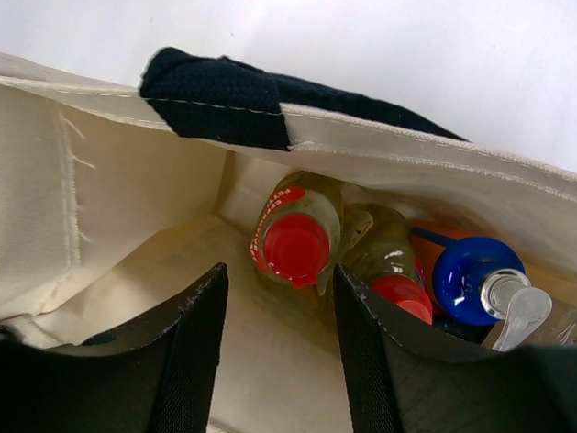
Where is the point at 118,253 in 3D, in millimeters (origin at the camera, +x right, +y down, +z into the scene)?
(-85, 19, 180)

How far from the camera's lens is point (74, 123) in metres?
0.128

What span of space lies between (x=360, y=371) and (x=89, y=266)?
0.132 meters

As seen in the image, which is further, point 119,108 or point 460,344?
point 119,108

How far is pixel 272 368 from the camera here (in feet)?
0.582

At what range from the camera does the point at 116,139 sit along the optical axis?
0.150 m

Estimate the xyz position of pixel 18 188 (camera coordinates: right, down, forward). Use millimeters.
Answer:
(-93, -10, 123)

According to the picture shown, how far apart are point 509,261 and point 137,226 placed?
0.695 feet

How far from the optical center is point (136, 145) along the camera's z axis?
16.5 cm

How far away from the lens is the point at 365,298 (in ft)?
0.339

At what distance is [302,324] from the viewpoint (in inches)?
8.50

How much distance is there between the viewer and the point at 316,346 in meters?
0.204

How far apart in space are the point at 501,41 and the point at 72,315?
40.1 centimetres

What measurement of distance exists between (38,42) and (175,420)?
39.6cm

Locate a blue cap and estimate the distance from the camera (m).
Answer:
[471, 275], 0.212 m

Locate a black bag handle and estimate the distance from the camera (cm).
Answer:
[224,96], 9.4 cm

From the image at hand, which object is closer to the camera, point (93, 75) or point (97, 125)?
point (97, 125)

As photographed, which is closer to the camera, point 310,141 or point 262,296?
point 310,141

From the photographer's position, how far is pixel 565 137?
33.8cm

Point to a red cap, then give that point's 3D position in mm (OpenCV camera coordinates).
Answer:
(293, 243), at (2, 11, 149)
